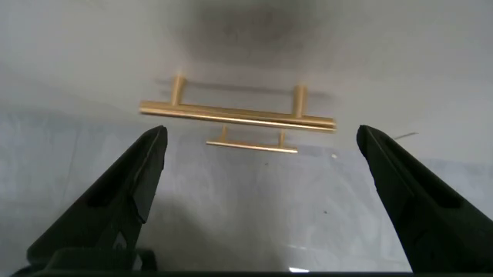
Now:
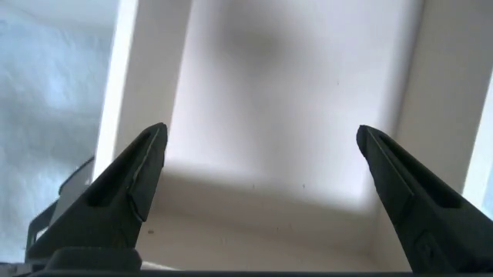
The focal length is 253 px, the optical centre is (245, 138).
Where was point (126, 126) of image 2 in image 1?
out of view
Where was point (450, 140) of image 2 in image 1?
out of view
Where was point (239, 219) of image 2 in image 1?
out of view
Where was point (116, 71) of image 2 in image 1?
out of view
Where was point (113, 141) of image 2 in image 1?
out of view
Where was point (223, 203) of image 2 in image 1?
out of view
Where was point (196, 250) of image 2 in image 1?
out of view
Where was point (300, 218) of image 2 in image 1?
out of view
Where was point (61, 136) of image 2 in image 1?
out of view
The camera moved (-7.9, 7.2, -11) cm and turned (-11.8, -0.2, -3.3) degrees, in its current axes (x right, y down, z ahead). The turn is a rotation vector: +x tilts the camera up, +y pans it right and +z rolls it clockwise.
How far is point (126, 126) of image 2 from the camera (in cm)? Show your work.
In image 1: out of view, so can't triangulate
Depth ≈ 25.0 cm
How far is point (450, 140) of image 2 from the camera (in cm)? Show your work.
In image 1: out of view, so can't triangulate
Depth ≈ 23.7 cm
